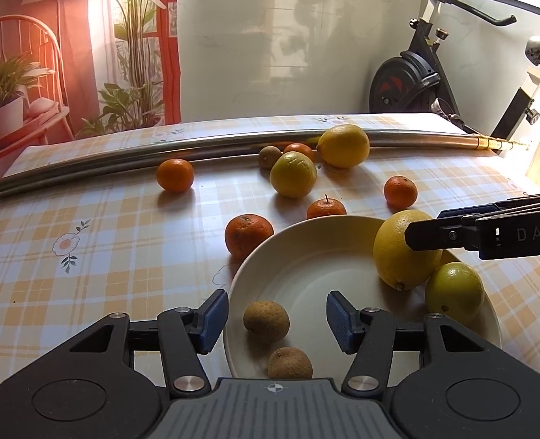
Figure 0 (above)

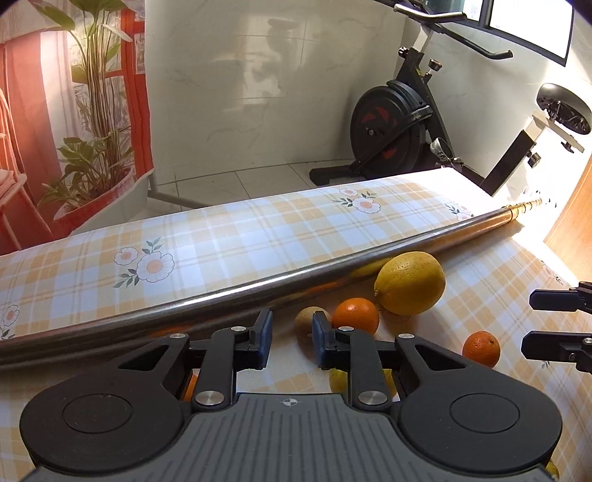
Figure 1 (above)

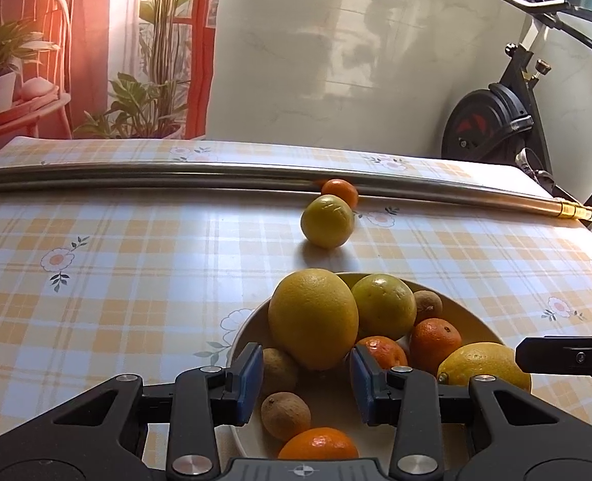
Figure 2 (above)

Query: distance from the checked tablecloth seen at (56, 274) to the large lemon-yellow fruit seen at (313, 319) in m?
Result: 0.211 m
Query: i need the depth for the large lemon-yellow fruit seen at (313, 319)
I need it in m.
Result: 0.208 m
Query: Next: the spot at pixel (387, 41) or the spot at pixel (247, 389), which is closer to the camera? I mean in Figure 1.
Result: the spot at pixel (247, 389)
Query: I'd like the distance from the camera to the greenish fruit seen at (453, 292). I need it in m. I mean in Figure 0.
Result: 0.164 m
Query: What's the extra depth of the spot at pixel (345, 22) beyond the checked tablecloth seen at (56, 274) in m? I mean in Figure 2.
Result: 1.011 m
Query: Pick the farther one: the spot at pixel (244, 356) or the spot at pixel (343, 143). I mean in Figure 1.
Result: the spot at pixel (343, 143)
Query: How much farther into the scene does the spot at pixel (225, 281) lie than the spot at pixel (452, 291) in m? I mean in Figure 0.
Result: 0.056 m
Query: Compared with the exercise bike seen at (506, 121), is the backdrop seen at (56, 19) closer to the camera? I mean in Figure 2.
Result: yes
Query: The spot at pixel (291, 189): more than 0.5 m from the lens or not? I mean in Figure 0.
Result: no
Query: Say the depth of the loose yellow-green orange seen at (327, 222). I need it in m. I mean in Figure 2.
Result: 0.322 m
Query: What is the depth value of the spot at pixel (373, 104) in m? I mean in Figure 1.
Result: 1.127 m
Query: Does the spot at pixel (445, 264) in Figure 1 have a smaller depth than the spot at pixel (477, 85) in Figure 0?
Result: yes
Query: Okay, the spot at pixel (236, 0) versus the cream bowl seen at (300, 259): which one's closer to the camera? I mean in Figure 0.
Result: the cream bowl seen at (300, 259)
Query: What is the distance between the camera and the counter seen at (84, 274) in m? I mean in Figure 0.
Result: 0.214 m
